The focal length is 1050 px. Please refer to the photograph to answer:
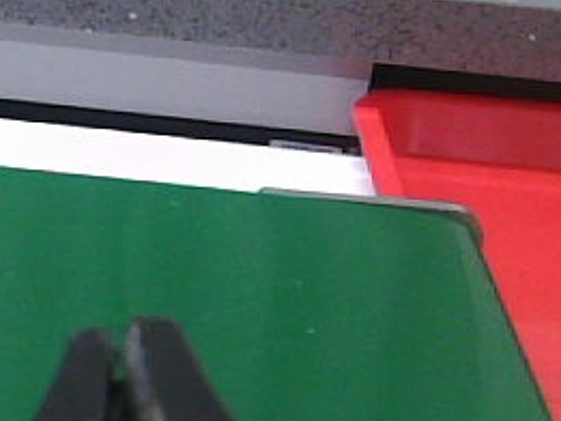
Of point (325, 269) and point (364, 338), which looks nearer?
point (364, 338)

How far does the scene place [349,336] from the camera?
1.020ft

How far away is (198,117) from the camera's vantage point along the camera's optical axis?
55.2cm

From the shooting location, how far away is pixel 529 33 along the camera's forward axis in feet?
1.684

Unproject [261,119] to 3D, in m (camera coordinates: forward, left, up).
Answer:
(0.553, 0.010, 0.048)

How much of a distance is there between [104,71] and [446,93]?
0.567 feet

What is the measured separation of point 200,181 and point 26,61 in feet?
0.372

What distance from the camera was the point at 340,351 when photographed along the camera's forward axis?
0.304 meters

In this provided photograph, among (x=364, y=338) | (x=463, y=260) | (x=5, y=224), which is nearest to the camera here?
(x=364, y=338)

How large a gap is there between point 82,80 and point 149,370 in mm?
453

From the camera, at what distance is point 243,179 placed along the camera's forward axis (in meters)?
0.518

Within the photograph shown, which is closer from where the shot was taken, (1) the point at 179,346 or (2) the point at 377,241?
(1) the point at 179,346

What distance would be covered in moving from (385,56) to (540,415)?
258 mm

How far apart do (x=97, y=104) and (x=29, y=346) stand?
0.280 meters

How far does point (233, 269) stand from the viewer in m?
0.329

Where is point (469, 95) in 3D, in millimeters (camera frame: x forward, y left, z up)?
(543, -93, 58)

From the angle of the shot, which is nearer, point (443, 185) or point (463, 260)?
point (463, 260)

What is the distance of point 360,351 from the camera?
1.004 ft

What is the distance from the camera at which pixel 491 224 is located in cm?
51.3

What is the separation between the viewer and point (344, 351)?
0.305 meters

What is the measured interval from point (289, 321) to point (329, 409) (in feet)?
0.121

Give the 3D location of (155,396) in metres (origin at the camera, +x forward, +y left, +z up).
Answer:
(0.096, 0.011, -0.017)

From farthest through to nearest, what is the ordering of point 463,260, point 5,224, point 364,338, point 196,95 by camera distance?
1. point 196,95
2. point 463,260
3. point 5,224
4. point 364,338
